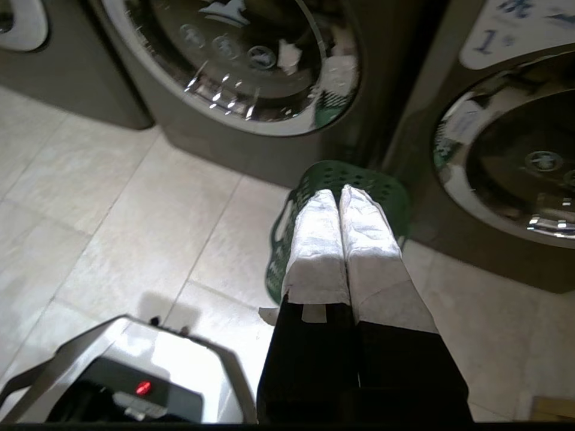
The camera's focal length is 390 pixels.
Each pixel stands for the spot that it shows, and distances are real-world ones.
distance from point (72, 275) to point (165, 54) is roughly 73.7 centimeters
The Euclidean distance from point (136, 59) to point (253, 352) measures 83.0 centimeters.
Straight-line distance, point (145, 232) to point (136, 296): 20.1 centimeters.
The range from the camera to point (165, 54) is 90.1 centimeters.
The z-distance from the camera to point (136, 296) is 118.0 centimeters.
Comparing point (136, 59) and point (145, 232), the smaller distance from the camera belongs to point (136, 59).
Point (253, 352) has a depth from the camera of 111.4 centimeters.
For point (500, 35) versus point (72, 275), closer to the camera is point (500, 35).
